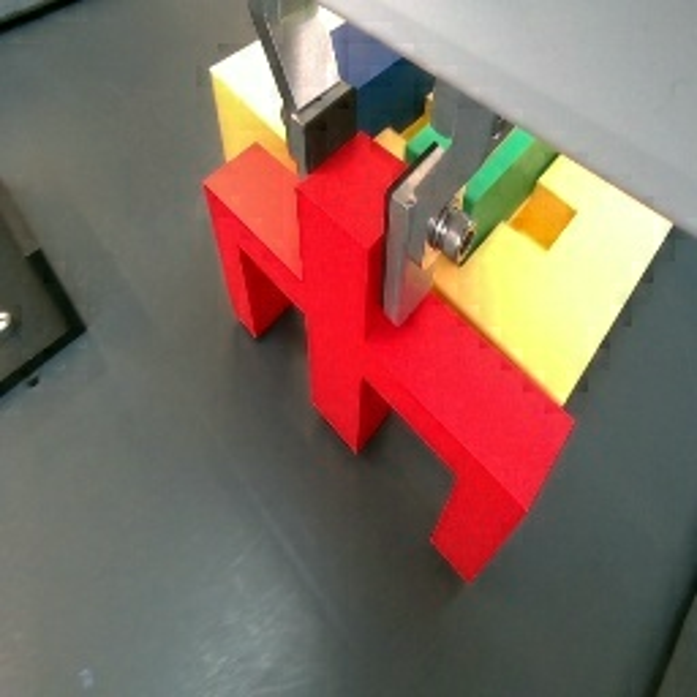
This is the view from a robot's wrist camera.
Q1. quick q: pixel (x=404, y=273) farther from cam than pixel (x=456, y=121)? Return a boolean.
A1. true

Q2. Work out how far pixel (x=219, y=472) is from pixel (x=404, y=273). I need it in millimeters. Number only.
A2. 122

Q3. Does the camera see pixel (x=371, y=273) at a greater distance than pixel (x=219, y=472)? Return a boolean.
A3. false

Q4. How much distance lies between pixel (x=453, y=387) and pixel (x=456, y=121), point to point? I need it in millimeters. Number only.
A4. 64

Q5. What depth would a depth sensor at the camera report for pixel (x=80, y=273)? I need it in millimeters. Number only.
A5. 249

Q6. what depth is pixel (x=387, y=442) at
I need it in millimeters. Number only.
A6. 210

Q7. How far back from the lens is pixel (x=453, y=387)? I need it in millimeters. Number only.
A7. 142

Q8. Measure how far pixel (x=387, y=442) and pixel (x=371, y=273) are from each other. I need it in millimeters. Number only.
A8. 94

